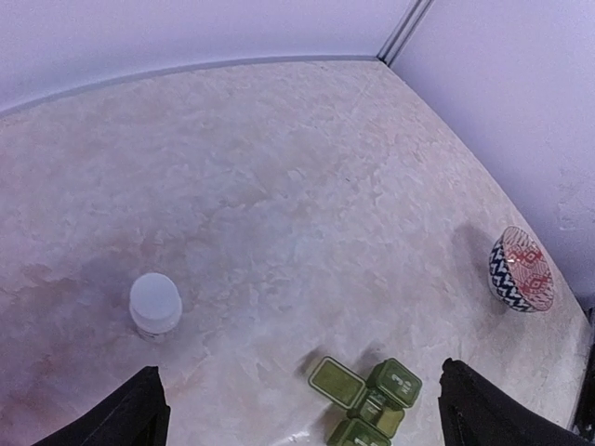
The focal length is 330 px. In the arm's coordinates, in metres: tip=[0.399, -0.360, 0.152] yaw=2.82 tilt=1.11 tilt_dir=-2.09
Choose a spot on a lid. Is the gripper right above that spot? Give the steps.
Lid: pixel (333, 380)
Where the gripper would land: (228, 407)
Error right in the image ≈ 0.075 m
Error up in the image ≈ 0.022 m
Image right, in the arm's axes = (cos(yaw), sin(yaw)) = (cos(2.82), sin(2.82)) = (-0.949, 0.316)
Image up, in the arm's axes = (-sin(yaw), cos(yaw)) = (-0.316, -0.949)
Move = error right × image right + error up × image up = 0.075 × (-0.949, 0.316) + 0.022 × (-0.316, -0.949) = (-0.078, 0.003) m
New position = tip + move = (0.399, -0.360) + (-0.078, 0.003) = (0.321, -0.357) m
Length of the move = √((-0.078)² + 0.003²) = 0.078 m
Lined up (within 0.02 m)? 0.078 ≥ 0.02, so no
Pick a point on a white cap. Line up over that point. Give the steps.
White cap: pixel (155, 302)
Where the gripper would land: (228, 407)
Error right in the image ≈ -0.055 m
Error up in the image ≈ 0.050 m
Image right, in the arm's axes = (cos(yaw), sin(yaw)) = (cos(2.82), sin(2.82)) = (-0.949, 0.316)
Image up, in the arm's axes = (-sin(yaw), cos(yaw)) = (-0.316, -0.949)
Move = error right × image right + error up × image up = -0.055 × (-0.949, 0.316) + 0.050 × (-0.316, -0.949) = (0.036, -0.065) m
New position = tip + move = (0.399, -0.360) + (0.036, -0.065) = (0.435, -0.425) m
Length of the move = √(0.036² + (-0.065)²) = 0.074 m
Lined up before moving (within 0.02 m)? 0.074 ≥ 0.02, so no
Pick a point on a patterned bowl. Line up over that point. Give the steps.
Patterned bowl: pixel (522, 255)
Where the gripper would land: (228, 407)
Error right in the image ≈ 0.373 m
Error up in the image ≈ 0.168 m
Image right, in the arm's axes = (cos(yaw), sin(yaw)) = (cos(2.82), sin(2.82)) = (-0.949, 0.316)
Image up, in the arm's axes = (-sin(yaw), cos(yaw)) = (-0.316, -0.949)
Move = error right × image right + error up × image up = 0.373 × (-0.949, 0.316) + 0.168 × (-0.316, -0.949) = (-0.407, -0.042) m
New position = tip + move = (0.399, -0.360) + (-0.407, -0.042) = (-0.008, -0.402) m
Length of the move = √((-0.407)² + (-0.042)²) = 0.409 m
Lined up before moving (within 0.02 m)? 0.409 ≥ 0.02, so no
